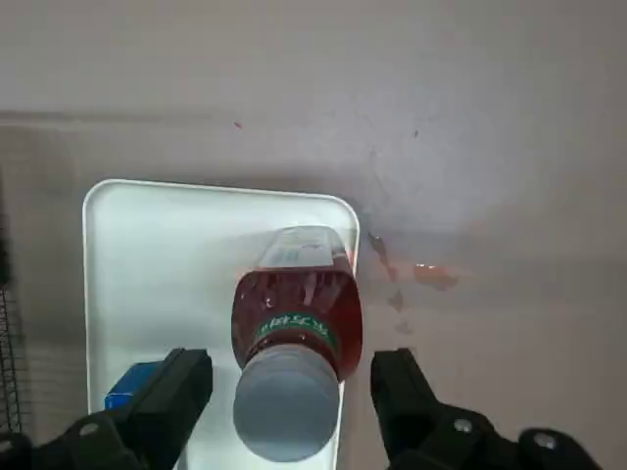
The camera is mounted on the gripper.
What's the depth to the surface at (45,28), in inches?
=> Close to 13.6 in.
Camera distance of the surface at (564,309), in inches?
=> Somewhere near 15.4 in.
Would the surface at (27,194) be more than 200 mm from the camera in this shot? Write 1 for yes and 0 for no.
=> 1
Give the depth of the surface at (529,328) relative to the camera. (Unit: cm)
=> It's about 39.5 cm away.
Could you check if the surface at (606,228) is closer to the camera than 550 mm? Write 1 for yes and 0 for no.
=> 1
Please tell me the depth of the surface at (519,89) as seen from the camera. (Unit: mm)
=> The camera is 355 mm from the surface at (519,89).
